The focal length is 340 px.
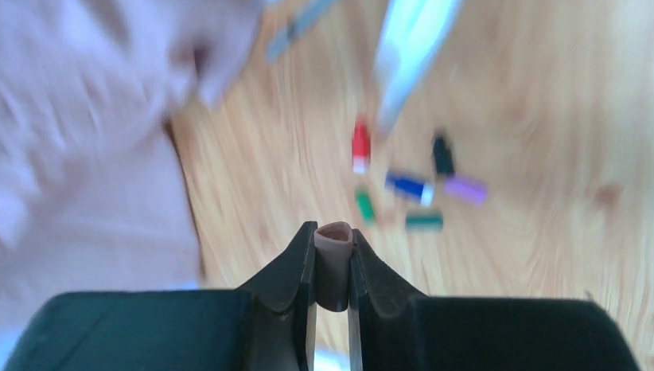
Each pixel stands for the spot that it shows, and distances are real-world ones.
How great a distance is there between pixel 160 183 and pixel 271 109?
22.8cm

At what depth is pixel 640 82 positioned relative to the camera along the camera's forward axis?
18.1 centimetres

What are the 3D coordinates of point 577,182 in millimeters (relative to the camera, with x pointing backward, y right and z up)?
(-218, 163, 2)

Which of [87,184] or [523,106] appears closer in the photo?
[523,106]

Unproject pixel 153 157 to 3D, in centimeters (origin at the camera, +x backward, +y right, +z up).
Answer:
(-45.3, -22.7, 3.7)

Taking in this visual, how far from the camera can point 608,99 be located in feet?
0.63

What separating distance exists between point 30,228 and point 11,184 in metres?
0.07

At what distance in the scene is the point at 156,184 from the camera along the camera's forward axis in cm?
46.9

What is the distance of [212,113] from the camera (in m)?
0.40

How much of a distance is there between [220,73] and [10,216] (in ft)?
0.78

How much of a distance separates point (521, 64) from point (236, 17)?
0.22m

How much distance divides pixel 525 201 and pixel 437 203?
0.07m

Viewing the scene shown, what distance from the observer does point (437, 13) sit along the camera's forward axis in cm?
22.3

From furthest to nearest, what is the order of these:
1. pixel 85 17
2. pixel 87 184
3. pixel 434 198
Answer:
pixel 87 184 → pixel 434 198 → pixel 85 17

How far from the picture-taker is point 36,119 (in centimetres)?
26.9

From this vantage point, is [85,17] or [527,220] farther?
[527,220]

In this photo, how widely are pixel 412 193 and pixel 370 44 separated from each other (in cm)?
12.3

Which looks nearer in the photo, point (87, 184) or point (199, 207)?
point (87, 184)

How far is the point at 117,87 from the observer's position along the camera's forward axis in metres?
0.30

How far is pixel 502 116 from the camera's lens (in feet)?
0.74

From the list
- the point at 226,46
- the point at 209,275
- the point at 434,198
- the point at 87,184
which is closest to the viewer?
the point at 434,198

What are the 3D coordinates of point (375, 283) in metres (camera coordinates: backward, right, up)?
(-0.083, 0.012, -0.024)

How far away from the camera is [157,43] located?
0.795 ft
